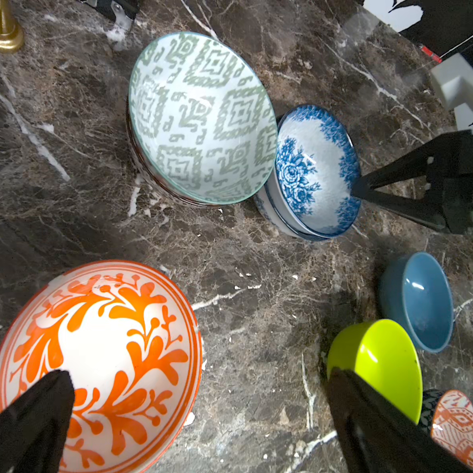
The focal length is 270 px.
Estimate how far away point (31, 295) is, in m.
0.189
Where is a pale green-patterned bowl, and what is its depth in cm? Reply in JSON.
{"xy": [202, 116], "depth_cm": 23.5}
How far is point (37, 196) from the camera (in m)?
0.200
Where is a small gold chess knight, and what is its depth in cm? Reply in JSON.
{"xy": [1, 33], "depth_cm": 19.2}
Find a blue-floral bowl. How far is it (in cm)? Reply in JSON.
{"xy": [316, 175], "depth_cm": 28.5}
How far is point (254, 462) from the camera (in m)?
0.243
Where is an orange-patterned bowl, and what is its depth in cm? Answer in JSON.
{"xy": [107, 324], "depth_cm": 19.4}
